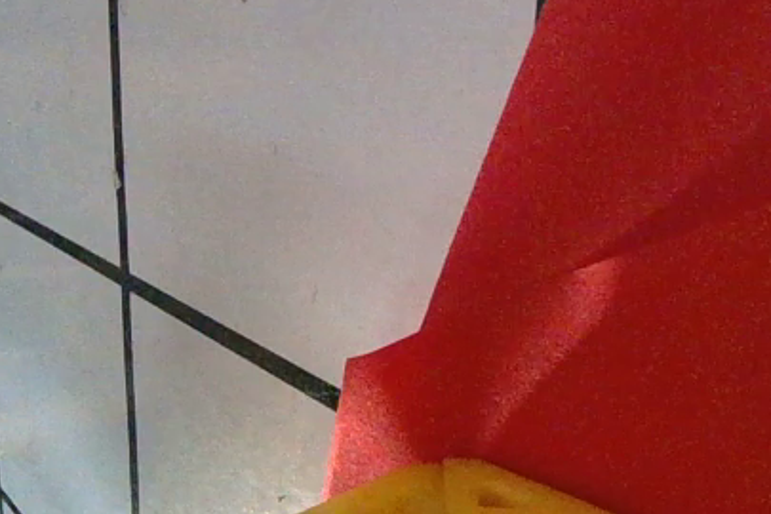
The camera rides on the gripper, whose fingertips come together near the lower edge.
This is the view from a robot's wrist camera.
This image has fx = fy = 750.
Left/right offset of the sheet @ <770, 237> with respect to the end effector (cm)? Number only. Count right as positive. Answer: 2.6
